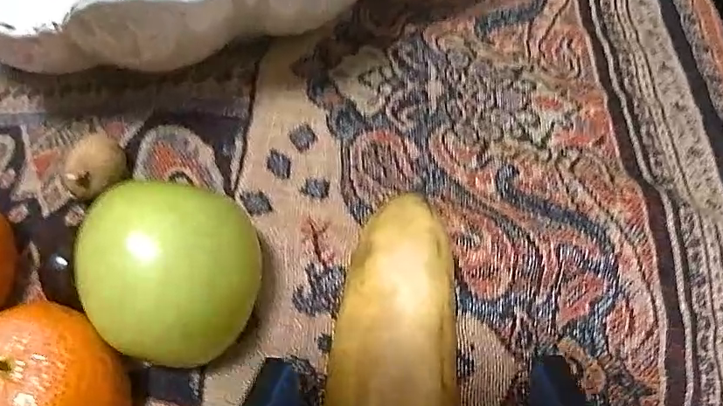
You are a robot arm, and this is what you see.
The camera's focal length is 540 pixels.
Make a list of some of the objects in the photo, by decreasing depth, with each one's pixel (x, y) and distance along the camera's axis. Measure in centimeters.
- dark purple grape: [54, 241], 15.5 cm
- small brown longan: [95, 162], 15.3 cm
- green apple: [168, 274], 11.0 cm

